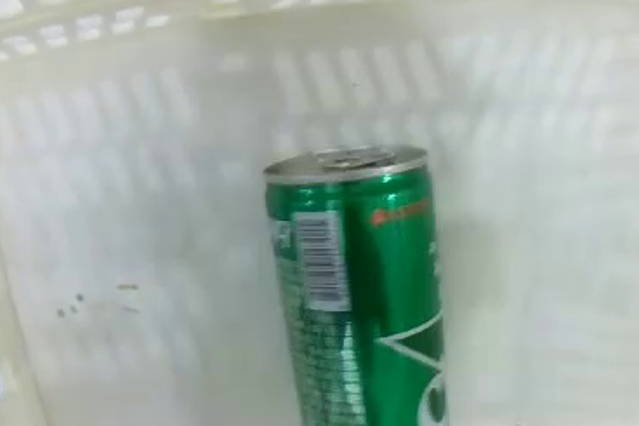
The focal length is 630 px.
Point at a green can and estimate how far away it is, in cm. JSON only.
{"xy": [351, 213], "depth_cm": 17.5}
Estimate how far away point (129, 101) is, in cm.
20.8
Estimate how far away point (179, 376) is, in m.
0.245
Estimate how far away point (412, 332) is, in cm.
18.9
